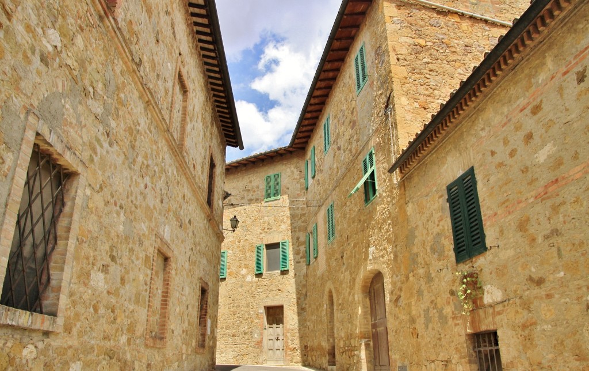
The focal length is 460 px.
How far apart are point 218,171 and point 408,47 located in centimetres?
632

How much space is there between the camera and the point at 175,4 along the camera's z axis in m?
8.39

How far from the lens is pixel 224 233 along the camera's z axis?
19438 millimetres

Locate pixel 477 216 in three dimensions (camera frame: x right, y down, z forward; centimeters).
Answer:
(250, 42, 628)

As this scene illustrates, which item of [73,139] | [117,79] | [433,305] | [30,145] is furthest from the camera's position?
[433,305]

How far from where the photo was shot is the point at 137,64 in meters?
6.27

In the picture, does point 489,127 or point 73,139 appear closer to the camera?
point 73,139

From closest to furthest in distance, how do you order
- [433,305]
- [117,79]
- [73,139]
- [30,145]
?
[30,145] → [73,139] → [117,79] → [433,305]

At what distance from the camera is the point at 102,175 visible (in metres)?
5.14

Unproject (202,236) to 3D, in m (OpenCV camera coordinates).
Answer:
(-2.20, 1.22, 11.04)

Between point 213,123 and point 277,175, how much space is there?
6.92 metres

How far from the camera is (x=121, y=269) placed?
571 cm

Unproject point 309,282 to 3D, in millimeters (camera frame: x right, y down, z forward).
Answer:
(547, 3478, 16500)

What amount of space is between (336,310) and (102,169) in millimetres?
8878

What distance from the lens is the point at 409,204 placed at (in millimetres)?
8375

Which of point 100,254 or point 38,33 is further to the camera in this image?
point 100,254

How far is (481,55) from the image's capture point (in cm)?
1070

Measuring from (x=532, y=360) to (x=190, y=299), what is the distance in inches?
263

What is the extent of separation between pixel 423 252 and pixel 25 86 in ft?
20.5

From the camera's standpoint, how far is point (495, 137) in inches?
238

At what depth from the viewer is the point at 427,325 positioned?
7.47 m

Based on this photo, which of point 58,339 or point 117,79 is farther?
point 117,79

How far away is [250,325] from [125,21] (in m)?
14.0
